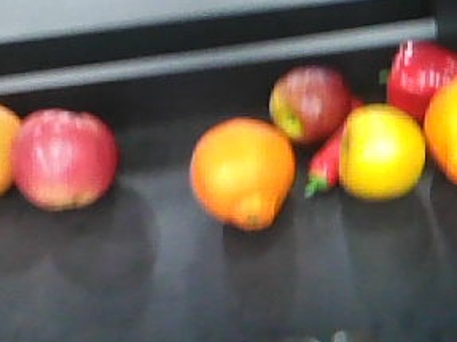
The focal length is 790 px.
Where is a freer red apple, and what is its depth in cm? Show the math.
Location: (64, 158)
Edges: (58, 210), (71, 112)
Span in the image = √((71 − 58)² + (210 − 112)²) = 99 px
Actual span ≈ 9.1 cm
Depth = focal length × actual span ÷ span in the image = 790 × 9.1 ÷ 99 = 72.6 cm
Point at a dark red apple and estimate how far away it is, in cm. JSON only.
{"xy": [309, 104], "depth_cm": 75.0}
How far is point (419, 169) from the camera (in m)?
0.701
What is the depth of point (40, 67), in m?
0.908
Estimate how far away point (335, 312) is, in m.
0.635
